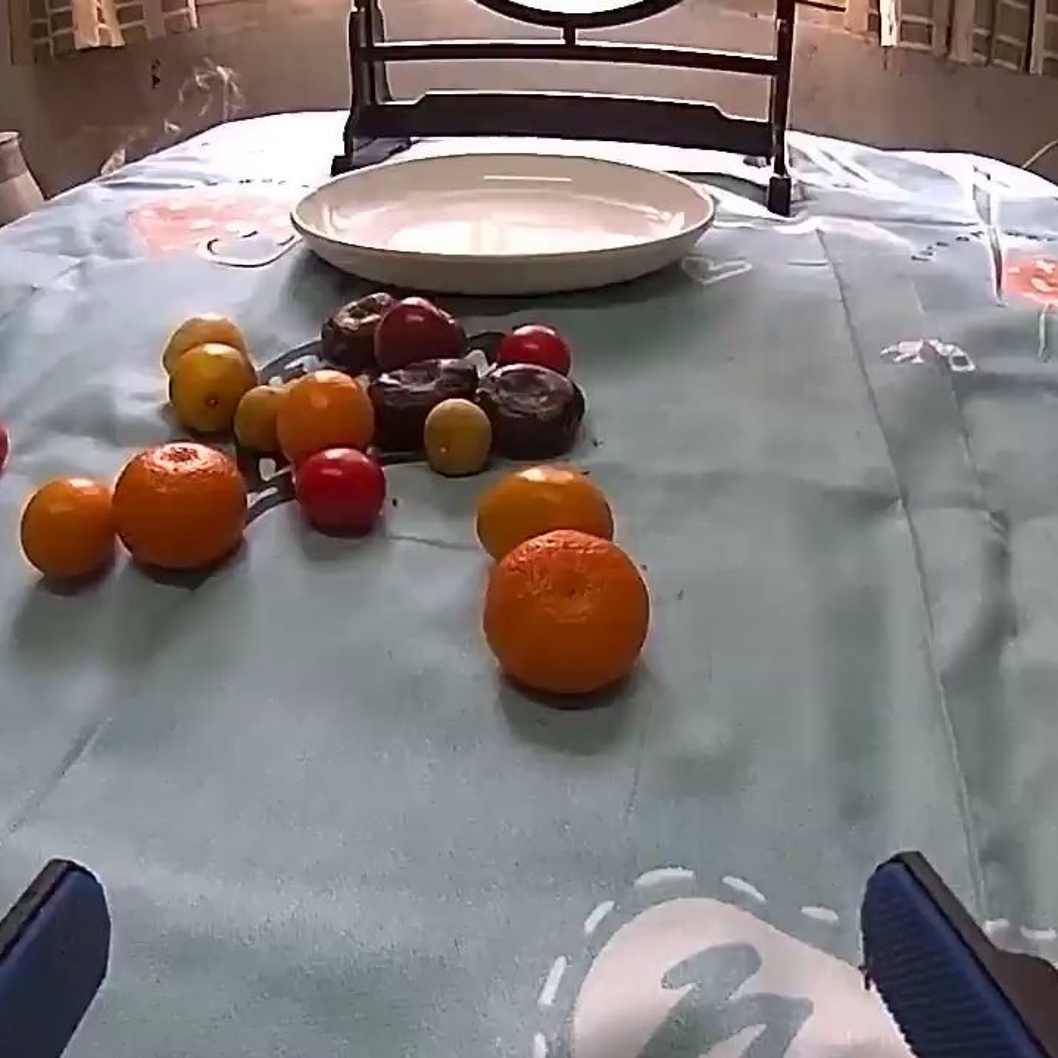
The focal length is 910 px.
the white plate located at column 465, row 221 is the destination; in depth from the camera, the small orange fruit located at column 562, row 599 goes farther
the on-screen vertical direction for getting the dark wrinkled fruit located at column 539, row 406 to the white plate located at column 465, row 221 is up
Along the camera's depth axis, the white plate located at column 465, row 221 relative to the dark wrinkled fruit located at column 539, row 406 is farther.
Considering only the image's vertical axis, the way the dark wrinkled fruit located at column 539, row 406 lies from the small orange fruit located at column 562, row 599 is up.
